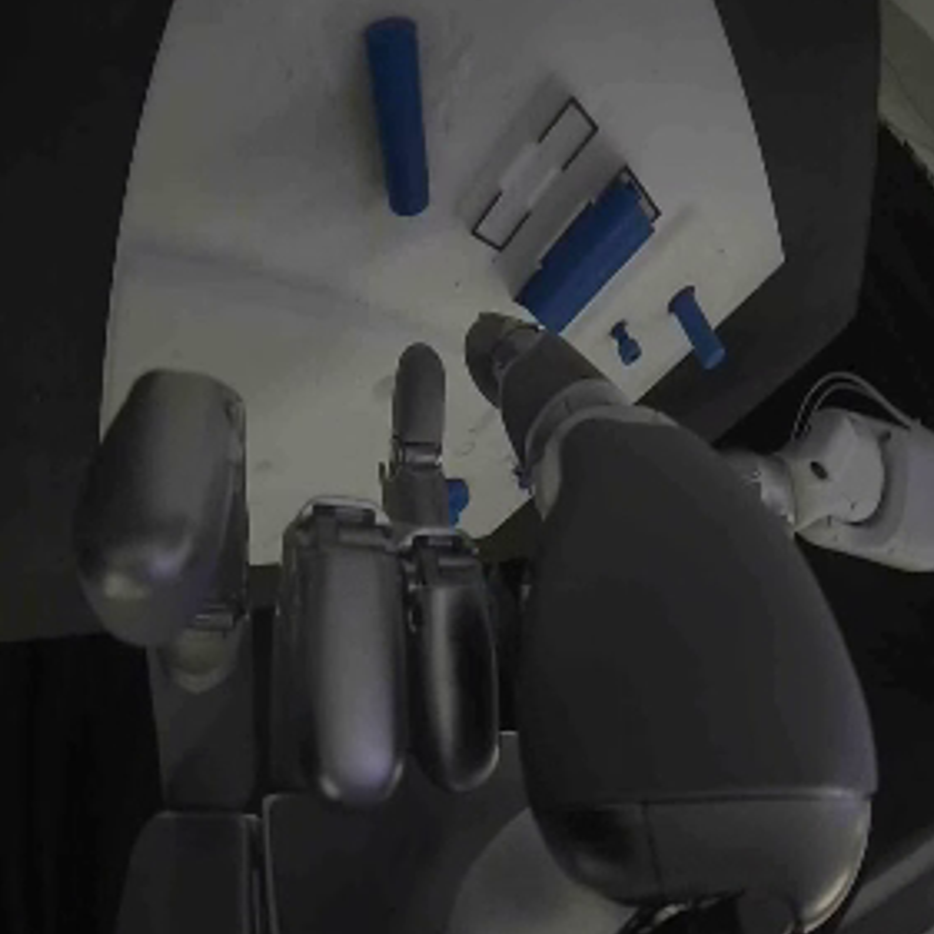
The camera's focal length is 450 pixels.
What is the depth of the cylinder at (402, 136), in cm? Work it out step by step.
Actual size ~ 5.4 cm
Edges: (387, 17), (412, 215)
Apparent size = sqrt((412 - 387)**2 + (215 - 17)**2) = 200 px
Distance from the camera = focal length * actual size / apparent size = 450 * 5.4 / 200 = 12.2 cm
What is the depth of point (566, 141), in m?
0.149
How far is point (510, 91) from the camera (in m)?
0.135
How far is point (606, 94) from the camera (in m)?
0.149
